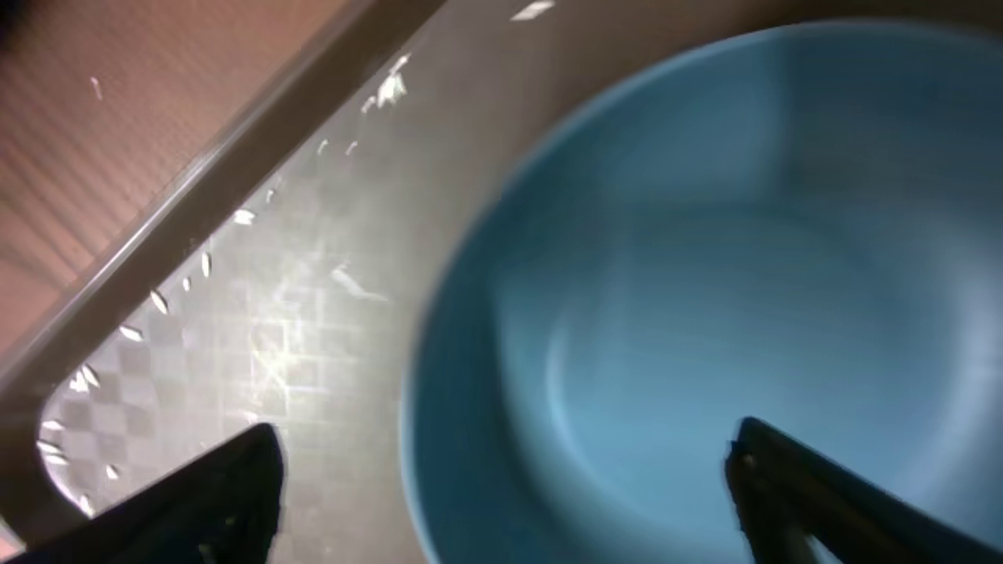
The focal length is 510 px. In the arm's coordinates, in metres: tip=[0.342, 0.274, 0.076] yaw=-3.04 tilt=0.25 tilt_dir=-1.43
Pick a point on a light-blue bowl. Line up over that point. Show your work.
Light-blue bowl: at (729, 263)
Where the gripper would land: (500, 343)
Offset right in the image ≈ 0.077 m
Offset up in the image ≈ 0.026 m
Image right, in the arm's axes = (cos(yaw), sin(yaw)) = (cos(-3.04), sin(-3.04)) = (-0.995, -0.101)
Image up, in the arm's axes = (-sin(yaw), cos(yaw)) = (0.101, -0.995)
Move = offset right * image right + offset up * image up = 0.077 * (-0.995, -0.101) + 0.026 * (0.101, -0.995) = (-0.074, -0.034) m
Target = tip + move = (0.342, 0.274) + (-0.074, -0.034) = (0.268, 0.240) m
Distance to move = sqrt((-0.074)^2 + (-0.034)^2) = 0.081 m
Lined up before the move (within 0.02 m)? 0.081 >= 0.02, so no
